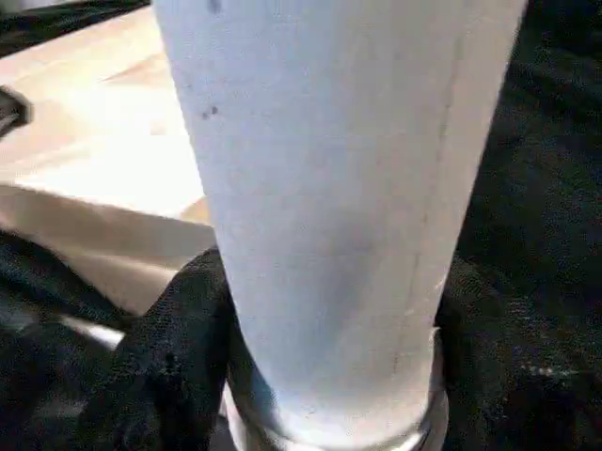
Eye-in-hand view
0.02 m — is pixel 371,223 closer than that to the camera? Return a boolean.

false

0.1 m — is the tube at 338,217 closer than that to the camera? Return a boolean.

true

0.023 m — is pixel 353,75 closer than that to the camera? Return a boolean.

false

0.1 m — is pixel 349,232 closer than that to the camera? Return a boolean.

true

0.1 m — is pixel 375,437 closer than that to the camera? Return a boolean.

true

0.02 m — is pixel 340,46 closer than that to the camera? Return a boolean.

false

